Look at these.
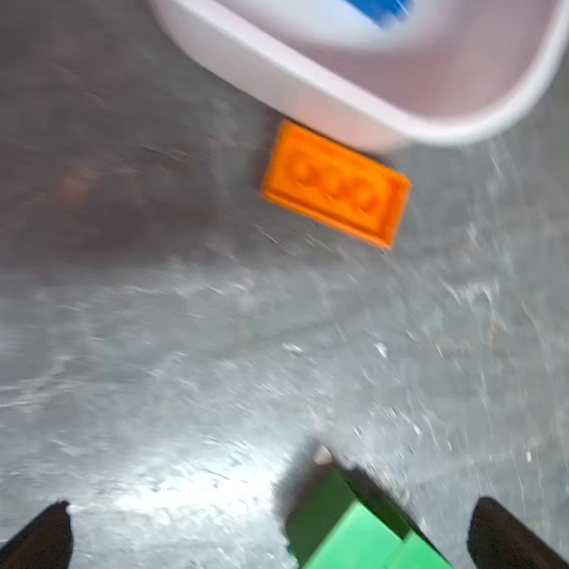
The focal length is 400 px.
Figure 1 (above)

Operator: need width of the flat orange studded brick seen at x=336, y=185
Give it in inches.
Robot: 1.4 inches
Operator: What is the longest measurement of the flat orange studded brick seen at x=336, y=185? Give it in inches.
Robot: 2.7 inches
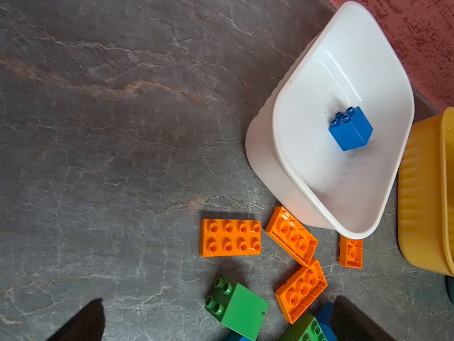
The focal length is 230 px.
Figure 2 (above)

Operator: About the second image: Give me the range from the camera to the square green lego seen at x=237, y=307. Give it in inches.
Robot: 7.6 inches
